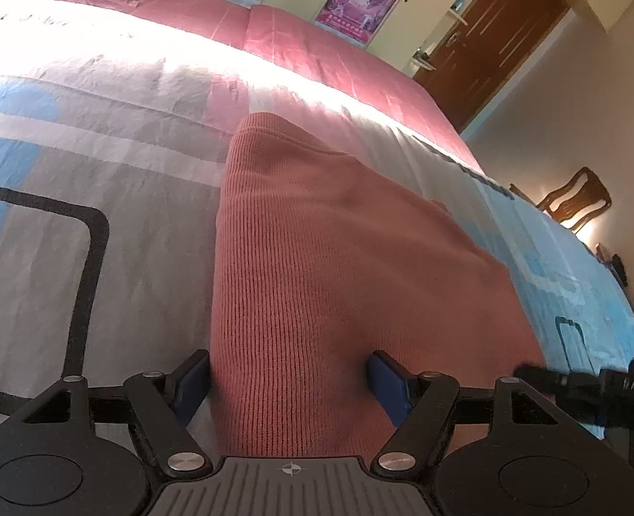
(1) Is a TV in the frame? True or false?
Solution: false
(2) Find a pink blanket and give the pixel.
Solution: <292, 40>
